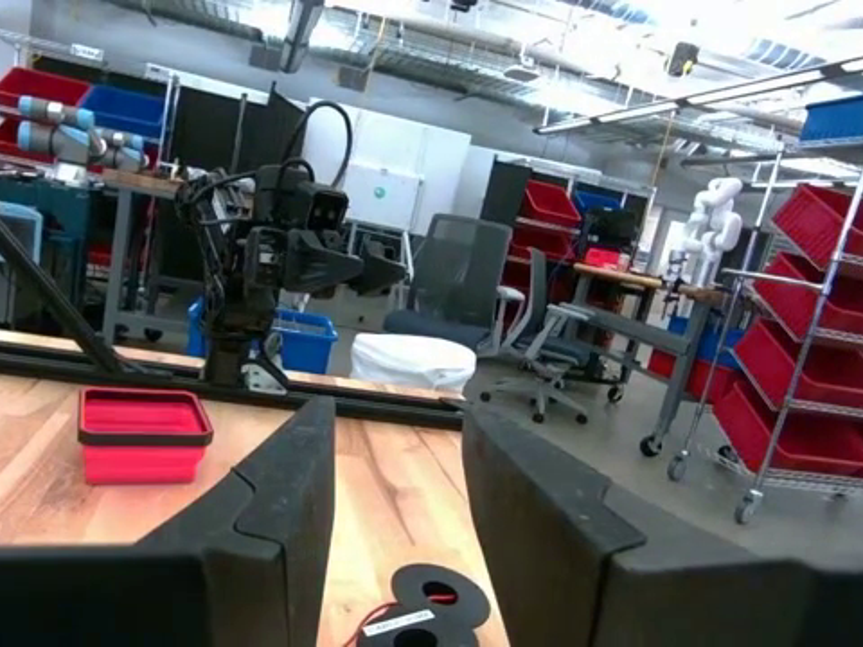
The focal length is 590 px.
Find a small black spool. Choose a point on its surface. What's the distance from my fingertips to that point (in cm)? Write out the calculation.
Where the fingertips would meet: pixel (404, 426), depth ≈ 10.9 cm
Small black spool: pixel (423, 581), depth ≈ 40.4 cm
Forward = object depth - fingertip depth = 40.4 - 10.9 = 29.5 cm
Right of the fingertips ≈ 4.2 cm
Down from the fingertips ≈ 15.8 cm
Distance = √(forward² + right² + down²) = √(29.5² + 4.2² + 15.8²) = 33.7 cm
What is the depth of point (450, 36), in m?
4.700
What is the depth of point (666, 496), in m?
2.708
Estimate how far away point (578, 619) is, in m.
0.065
